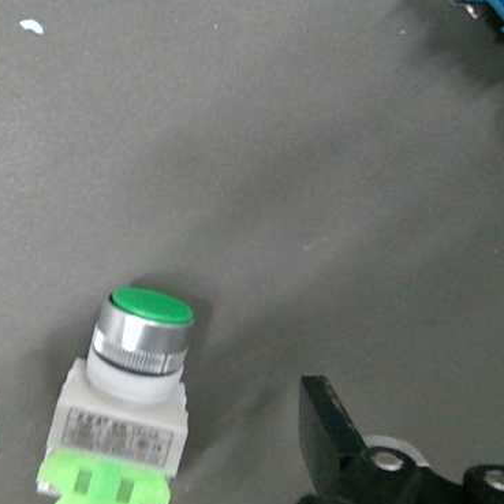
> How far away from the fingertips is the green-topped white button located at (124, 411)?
about 0.9 inches
